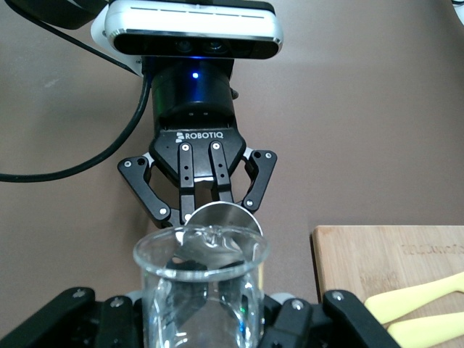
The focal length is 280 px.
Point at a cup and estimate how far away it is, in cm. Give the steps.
Location: (204, 295)
Opposite edges: (143, 286), (260, 286)
Size in pixels = 260 − 143 = 117 px
Actual size ≈ 4.8 cm
Distance = focal length × actual size ÷ size in pixels = 280 × 4.8 ÷ 117 = 11.5 cm
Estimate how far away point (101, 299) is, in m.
0.264
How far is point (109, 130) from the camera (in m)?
0.372
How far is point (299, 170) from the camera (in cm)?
34.5
